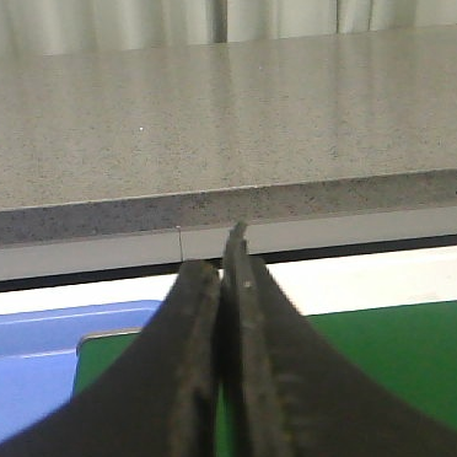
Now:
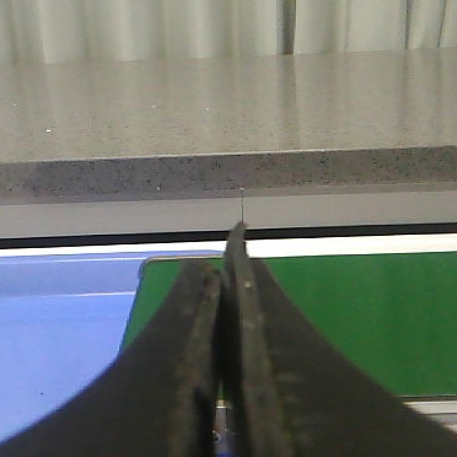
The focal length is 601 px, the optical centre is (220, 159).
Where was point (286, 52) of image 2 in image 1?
[220, 39]
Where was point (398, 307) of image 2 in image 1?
hidden
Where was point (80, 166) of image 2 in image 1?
[11, 216]
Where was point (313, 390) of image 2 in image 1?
on the gripper
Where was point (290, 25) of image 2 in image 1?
[222, 12]
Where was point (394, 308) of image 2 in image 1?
hidden
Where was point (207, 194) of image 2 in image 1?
[143, 233]
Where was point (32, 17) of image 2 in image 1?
out of view
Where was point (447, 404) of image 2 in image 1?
out of view
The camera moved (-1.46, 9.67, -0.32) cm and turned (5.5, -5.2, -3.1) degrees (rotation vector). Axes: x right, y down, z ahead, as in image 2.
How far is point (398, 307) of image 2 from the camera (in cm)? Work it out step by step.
Same point in image 1: hidden, so can't triangulate
Depth by eye ≈ 37.8 cm
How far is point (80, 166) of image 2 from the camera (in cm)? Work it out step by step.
Same point in image 1: (11, 216)
Lens distortion: small
Corrected for the turn = (11, 216) rotated by (-5.5, 5.2, 3.1) degrees = (64, 263)
Shift in y = 263 − 166 = 97 px
Pixels from centre = 263 − 159 = 104 px
Depth = (focal length × move down − pixels from centre × move ahead) / shift = (601 × 9.67 − 104 × (-0.32)) / 97 = (5811.67 − (-33.28)) / 97 = 5844.95 / 97 = 60.3 cm
